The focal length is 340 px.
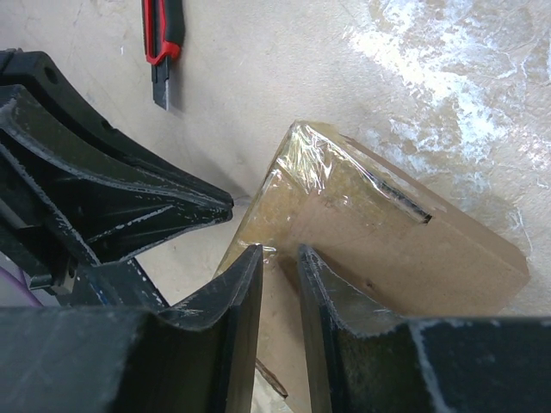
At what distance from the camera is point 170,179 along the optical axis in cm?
18.3

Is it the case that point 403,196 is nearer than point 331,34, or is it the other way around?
point 403,196

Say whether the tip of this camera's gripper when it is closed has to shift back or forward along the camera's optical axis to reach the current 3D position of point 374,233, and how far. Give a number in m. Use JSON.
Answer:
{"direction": "back", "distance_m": 0.018}

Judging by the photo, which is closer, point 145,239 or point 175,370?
point 175,370

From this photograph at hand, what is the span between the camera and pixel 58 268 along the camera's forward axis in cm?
16.8

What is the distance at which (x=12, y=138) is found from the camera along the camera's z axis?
122 millimetres

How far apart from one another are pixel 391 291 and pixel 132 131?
10.57 inches

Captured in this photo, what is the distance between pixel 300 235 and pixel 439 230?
0.057 meters

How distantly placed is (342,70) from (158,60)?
0.480 ft

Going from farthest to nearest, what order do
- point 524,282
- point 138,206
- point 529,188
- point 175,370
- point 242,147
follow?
point 242,147, point 138,206, point 529,188, point 524,282, point 175,370

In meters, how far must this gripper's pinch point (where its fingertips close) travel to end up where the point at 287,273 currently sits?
0.012

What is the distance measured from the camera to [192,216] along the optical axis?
19.6 cm

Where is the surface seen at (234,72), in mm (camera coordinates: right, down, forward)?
(-34, -98, 238)

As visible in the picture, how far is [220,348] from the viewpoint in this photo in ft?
0.219

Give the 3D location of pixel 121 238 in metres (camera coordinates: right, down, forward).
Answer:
(-0.090, 0.015, 0.189)

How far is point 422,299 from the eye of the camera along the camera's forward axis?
0.124 meters

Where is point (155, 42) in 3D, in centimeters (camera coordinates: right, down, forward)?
(-9.9, -13.2, 26.2)

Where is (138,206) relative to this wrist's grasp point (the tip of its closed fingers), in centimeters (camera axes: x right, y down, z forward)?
(-7.6, -2.1, 3.1)

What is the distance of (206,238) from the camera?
0.856ft

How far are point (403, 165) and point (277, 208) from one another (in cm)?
7.6

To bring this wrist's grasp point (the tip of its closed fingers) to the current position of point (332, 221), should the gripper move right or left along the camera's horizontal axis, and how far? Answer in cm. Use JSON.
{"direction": "right", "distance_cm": 2.2}

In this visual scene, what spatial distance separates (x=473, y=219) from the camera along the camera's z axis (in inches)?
6.24

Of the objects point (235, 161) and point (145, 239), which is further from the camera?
point (235, 161)

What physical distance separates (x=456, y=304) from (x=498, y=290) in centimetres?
1.4

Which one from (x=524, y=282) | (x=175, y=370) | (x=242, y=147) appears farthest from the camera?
(x=242, y=147)

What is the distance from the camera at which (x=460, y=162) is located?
0.167 meters

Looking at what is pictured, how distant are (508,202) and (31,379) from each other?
0.597ft
